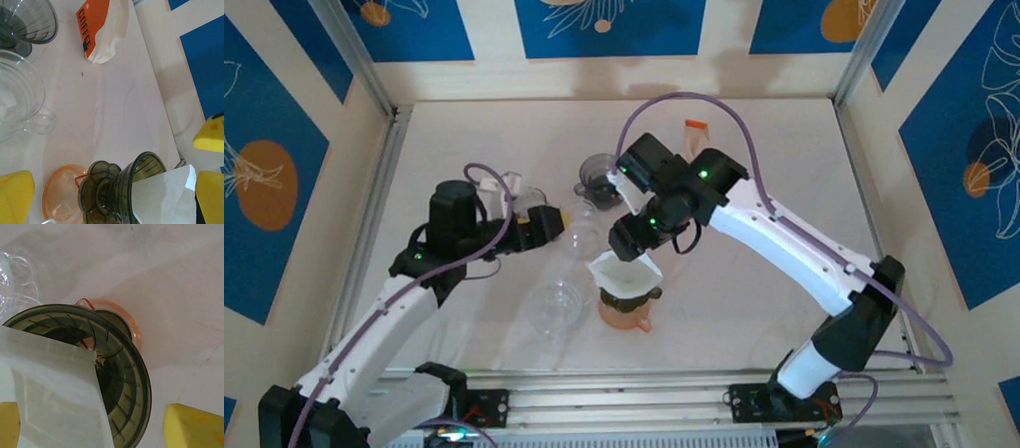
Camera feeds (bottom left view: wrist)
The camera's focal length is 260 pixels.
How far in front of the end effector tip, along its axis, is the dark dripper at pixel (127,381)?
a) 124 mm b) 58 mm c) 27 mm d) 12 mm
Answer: b
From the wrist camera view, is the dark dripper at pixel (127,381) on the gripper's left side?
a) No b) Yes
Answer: a
